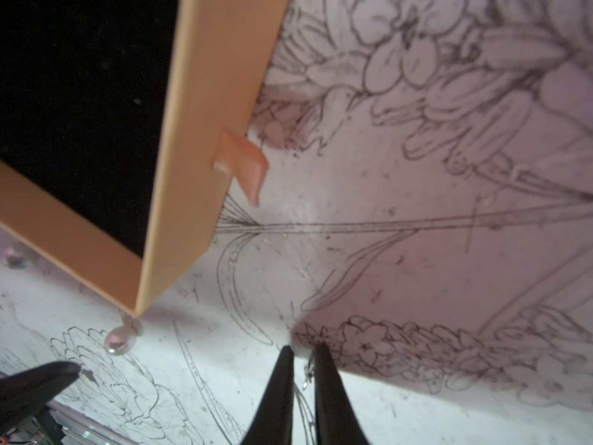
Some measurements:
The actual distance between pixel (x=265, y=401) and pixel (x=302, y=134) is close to seven centimetres.
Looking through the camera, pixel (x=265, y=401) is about seven centimetres away.
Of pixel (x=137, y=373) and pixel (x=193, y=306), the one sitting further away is pixel (x=137, y=373).
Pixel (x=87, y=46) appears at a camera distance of five centimetres.
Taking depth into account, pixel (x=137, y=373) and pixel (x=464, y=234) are nineteen centimetres apart.
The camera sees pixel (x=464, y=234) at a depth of six centimetres.
